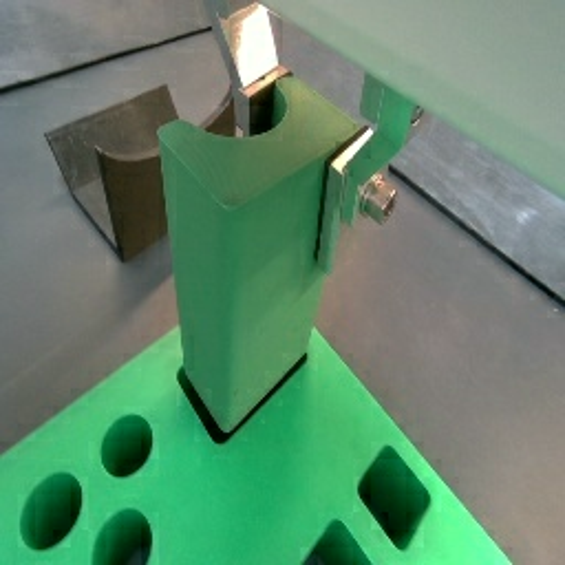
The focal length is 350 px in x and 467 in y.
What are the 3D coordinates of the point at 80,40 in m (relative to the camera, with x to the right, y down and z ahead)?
(-0.233, -0.218, 0.407)

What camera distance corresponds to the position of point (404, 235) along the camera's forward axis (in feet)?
1.077

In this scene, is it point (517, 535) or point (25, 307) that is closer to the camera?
point (517, 535)

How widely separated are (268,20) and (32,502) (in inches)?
6.69

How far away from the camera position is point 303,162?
10.7 centimetres

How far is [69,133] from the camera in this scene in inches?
11.43

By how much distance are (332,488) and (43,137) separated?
0.359 meters

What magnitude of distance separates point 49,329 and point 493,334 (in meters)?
0.333

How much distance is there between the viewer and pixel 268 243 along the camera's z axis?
0.111m

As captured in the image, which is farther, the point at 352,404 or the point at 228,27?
the point at 352,404

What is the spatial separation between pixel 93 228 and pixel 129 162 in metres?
0.076

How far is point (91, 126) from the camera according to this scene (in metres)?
0.301

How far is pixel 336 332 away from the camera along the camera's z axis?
0.853 feet

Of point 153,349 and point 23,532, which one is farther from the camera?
point 153,349

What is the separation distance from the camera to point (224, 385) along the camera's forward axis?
0.140 m

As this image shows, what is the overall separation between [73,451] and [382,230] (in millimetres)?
277

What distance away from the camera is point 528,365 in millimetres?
267

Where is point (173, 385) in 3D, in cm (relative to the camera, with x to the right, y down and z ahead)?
(-5.0, 3.7, 16.9)

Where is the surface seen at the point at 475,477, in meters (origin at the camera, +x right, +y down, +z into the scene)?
(0.126, 0.091, 0.216)

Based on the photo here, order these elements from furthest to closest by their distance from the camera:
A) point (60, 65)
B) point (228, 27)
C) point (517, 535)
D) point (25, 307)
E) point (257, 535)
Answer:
1. point (60, 65)
2. point (25, 307)
3. point (517, 535)
4. point (257, 535)
5. point (228, 27)

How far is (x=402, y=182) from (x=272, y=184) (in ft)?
1.020

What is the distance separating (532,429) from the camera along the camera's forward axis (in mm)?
239

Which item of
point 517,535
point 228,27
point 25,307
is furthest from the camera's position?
point 25,307
